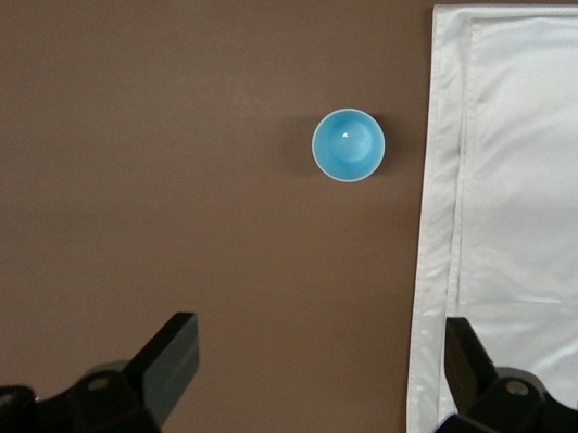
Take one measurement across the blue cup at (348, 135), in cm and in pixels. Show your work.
Real span ~ 8.4 cm
Opposite edges: (348, 109), (348, 181)
Apparent span = 181 - 109 = 72 px
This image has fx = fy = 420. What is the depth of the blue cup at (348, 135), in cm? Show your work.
Distance = focal length * real span / apparent span = 420 * 8.4 / 72 = 49.0 cm
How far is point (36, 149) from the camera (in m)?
0.54
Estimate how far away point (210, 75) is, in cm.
52.1
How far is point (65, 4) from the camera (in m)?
0.52
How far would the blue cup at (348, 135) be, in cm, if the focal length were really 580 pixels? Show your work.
Distance = focal length * real span / apparent span = 580 * 8.4 / 72 = 67.7 cm
